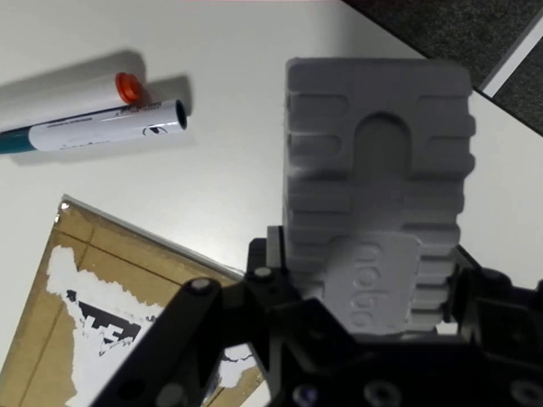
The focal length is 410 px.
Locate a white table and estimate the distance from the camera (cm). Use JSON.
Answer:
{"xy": [237, 142], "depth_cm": 24.6}

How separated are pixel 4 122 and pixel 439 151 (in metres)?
0.229

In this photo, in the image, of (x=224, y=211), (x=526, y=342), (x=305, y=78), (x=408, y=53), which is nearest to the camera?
(x=526, y=342)

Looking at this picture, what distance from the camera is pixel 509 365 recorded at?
8.1cm

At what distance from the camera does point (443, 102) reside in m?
0.119

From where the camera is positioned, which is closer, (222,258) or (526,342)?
(526,342)

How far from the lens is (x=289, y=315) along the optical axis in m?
0.099

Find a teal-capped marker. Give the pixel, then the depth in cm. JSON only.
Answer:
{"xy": [101, 129], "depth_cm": 22.7}

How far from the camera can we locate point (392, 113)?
121 millimetres

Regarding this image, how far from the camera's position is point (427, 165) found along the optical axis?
12.2 centimetres

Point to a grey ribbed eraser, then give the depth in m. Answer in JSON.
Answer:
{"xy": [378, 186], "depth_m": 0.126}

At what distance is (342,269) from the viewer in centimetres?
13.4

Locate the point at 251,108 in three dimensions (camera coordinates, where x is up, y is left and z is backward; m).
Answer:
(0.054, 0.011, -0.235)

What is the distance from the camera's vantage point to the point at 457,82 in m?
0.118

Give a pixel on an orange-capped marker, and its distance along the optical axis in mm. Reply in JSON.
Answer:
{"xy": [51, 104], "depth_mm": 226}

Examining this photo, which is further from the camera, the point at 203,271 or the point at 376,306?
the point at 203,271

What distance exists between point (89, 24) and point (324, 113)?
161 mm

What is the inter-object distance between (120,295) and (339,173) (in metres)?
0.239

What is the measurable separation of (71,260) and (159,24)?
0.175m

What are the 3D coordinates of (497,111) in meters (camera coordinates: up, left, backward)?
(0.052, -0.128, -0.229)

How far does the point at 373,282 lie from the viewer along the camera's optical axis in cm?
13.5
